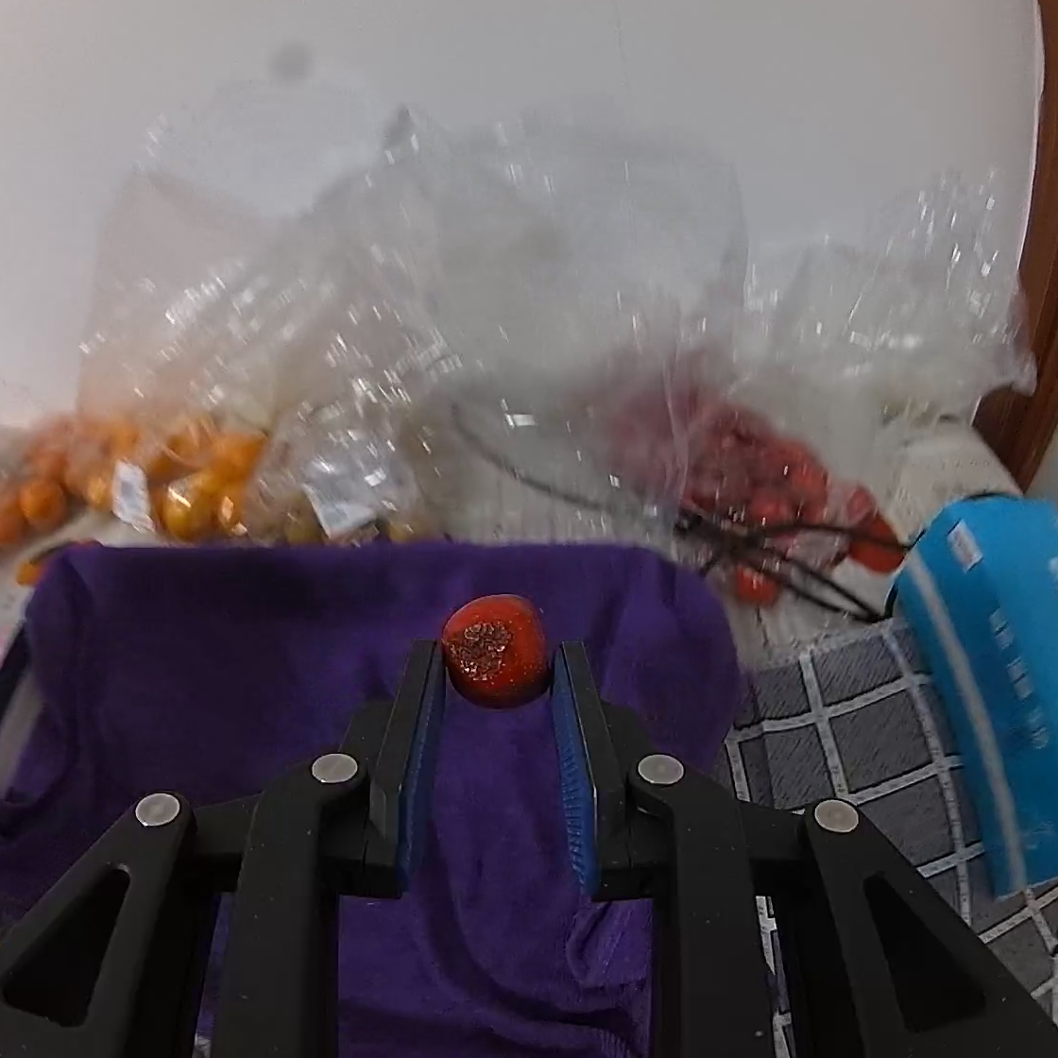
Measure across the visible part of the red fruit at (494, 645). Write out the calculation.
True size ~ 2.3 cm
Edges: (484, 597), (508, 707)
Apparent size = sqrt((508 - 484)**2 + (707 - 597)**2) = 113 px
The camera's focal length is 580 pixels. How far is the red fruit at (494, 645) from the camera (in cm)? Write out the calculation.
Depth = focal length * true size / apparent size = 580 * 2.3 / 113 = 11.8 cm
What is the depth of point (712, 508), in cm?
25.4
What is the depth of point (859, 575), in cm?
24.2
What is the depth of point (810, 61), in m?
0.22
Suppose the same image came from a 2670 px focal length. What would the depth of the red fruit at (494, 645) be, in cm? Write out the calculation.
Depth = focal length * true size / apparent size = 2670 * 2.3 / 113 = 54.3 cm
